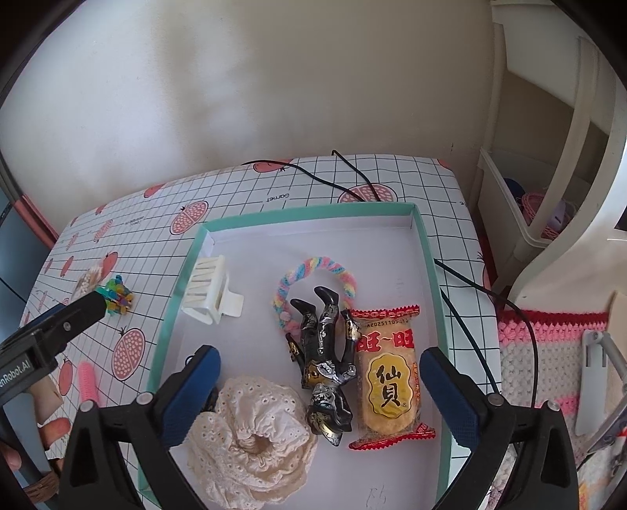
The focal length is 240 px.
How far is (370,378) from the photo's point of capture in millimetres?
137

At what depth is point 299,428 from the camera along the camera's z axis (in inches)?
4.97

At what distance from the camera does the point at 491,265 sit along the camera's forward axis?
1.056ft

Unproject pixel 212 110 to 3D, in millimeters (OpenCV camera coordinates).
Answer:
(-192, -305, 337)

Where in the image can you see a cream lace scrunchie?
[251,439]

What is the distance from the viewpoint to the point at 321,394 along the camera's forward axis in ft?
0.434

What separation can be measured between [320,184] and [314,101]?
165 millimetres

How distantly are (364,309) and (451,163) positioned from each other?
34.2cm

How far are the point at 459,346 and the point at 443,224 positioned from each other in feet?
0.430

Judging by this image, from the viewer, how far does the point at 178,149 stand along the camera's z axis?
0.411m

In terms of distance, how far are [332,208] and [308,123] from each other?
0.236 m

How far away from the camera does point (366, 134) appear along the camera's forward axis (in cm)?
34.9

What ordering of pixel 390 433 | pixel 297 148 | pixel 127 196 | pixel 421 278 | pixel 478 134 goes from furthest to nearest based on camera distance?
pixel 127 196
pixel 297 148
pixel 478 134
pixel 421 278
pixel 390 433

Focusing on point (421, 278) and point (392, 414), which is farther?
point (421, 278)

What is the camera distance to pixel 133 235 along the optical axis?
332mm

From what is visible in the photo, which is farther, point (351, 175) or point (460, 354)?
point (351, 175)

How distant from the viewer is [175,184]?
39.0 cm

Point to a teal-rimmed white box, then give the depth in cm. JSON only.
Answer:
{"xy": [427, 251], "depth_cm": 17.8}

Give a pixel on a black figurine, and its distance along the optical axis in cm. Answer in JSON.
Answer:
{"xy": [325, 369], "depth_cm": 14.0}

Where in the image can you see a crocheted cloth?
(549, 353)

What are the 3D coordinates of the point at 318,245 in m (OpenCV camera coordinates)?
(0.001, -0.029, 0.230)

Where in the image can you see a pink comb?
(88, 379)

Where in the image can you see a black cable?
(470, 283)
